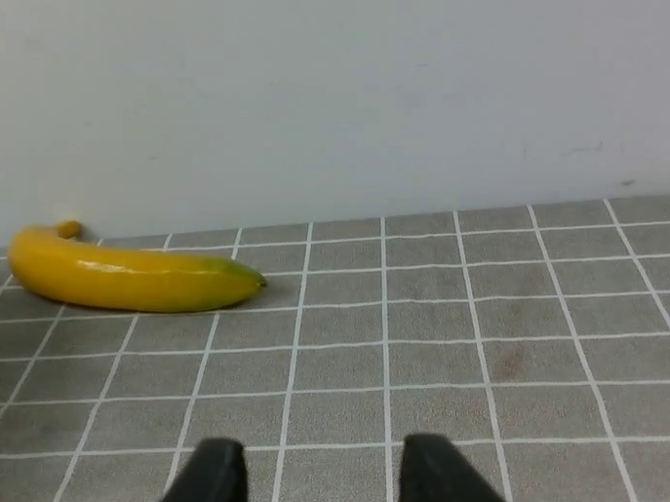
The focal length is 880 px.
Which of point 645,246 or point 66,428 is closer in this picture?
point 66,428

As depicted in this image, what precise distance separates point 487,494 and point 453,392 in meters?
0.29

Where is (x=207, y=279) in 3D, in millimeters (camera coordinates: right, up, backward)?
(-65, -14, -448)

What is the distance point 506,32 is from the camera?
19.50 inches

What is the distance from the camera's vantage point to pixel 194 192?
0.54 m

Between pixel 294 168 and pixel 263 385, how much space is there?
18.0 cm

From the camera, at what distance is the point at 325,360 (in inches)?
16.14

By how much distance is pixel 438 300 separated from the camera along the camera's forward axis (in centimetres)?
45.3

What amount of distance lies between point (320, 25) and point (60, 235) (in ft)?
0.67

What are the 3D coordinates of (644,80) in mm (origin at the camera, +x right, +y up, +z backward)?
(173, 96, -511)

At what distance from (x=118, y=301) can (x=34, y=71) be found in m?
0.15

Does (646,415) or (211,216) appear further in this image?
(211,216)

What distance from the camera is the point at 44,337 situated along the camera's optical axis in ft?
1.45

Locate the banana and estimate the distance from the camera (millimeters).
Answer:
(126, 282), 447 millimeters

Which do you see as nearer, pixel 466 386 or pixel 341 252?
pixel 466 386

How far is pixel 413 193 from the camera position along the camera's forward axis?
544 millimetres

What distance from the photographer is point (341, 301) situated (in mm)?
458

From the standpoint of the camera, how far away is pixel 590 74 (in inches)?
20.01

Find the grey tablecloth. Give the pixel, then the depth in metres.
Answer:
(525, 345), 0.415 metres
